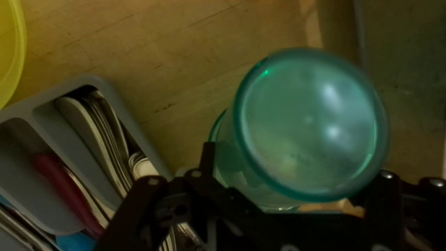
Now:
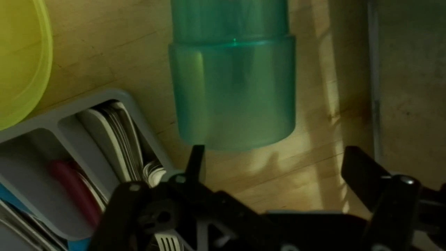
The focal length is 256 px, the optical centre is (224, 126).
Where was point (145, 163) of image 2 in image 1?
[130, 154]
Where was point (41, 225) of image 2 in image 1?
[28, 221]
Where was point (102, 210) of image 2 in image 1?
[91, 204]
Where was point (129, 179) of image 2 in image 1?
[113, 170]
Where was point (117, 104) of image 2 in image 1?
[98, 92]
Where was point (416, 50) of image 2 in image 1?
[401, 15]
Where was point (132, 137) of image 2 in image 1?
[116, 127]
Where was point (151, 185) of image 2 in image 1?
[137, 176]
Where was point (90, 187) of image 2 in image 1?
[77, 181]
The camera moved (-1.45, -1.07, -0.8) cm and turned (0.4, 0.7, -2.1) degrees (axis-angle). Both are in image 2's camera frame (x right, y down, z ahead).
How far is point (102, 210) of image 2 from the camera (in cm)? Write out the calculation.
Match in image 1: (91, 204)
Lens distortion: small
With the camera's turn undone = (91, 204) rotated by (-0.4, -0.7, 2.1) degrees = (84, 201)
Disparity in x = 84 - 102 = -18 px
Pixels from centre = 84 - 224 = -140 px
Depth = (focal length * move right - pixels from centre * move ahead) / disparity = (256 * (-1.45) - (-140) * (-0.8)) / (-18) = (-371.2 - 112) / (-18) = -483.2 / (-18) = 26.8 cm
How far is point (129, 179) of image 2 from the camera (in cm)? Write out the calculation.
Match in image 1: (113, 170)
Lens distortion: small
With the camera's turn undone = (113, 170) rotated by (-0.4, -0.7, 2.1) degrees = (108, 168)
Disparity in x = 108 - 129 = -21 px
Pixels from centre = 108 - 224 = -116 px
Depth = (focal length * move right - pixels from centre * move ahead) / disparity = (256 * (-1.45) - (-116) * (-0.8)) / (-21) = (-371.2 - 92.8) / (-21) = -464 / (-21) = 22.1 cm
